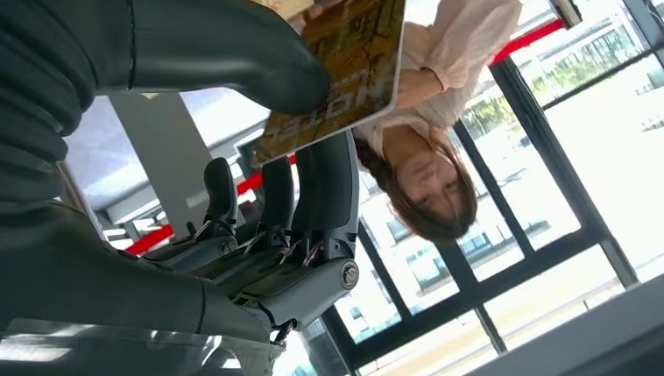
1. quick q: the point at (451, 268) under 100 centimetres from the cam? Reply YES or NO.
NO
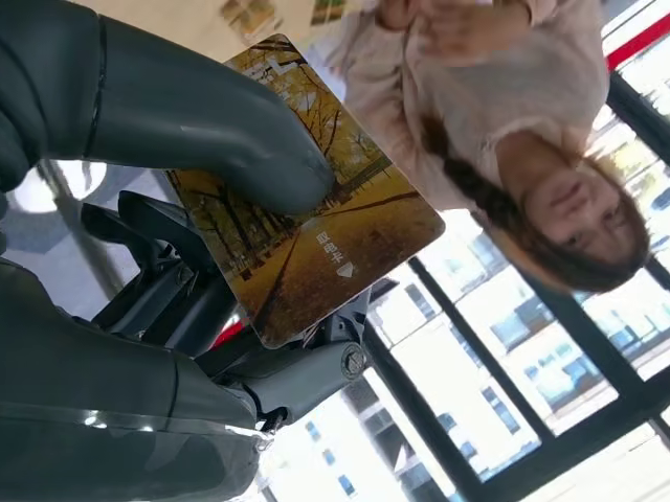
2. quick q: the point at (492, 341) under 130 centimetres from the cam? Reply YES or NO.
NO
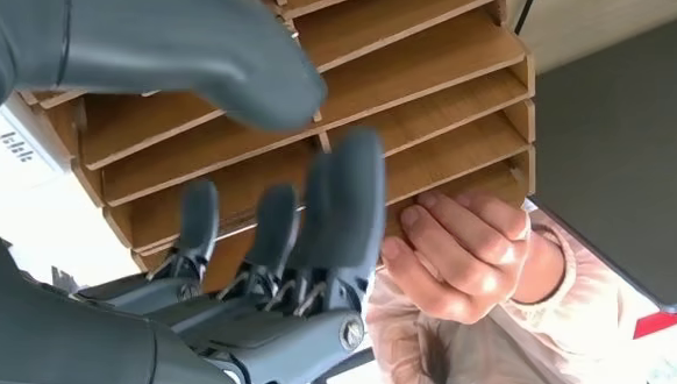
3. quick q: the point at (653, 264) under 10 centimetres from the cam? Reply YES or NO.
NO
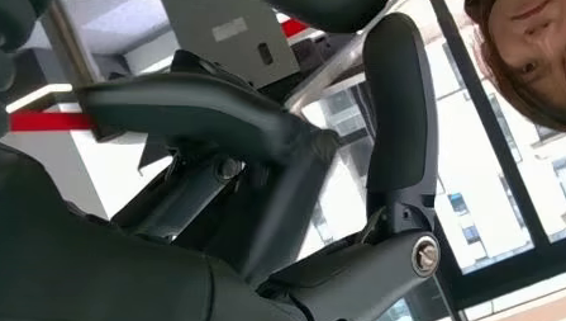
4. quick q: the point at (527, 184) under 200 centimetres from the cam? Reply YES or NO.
NO
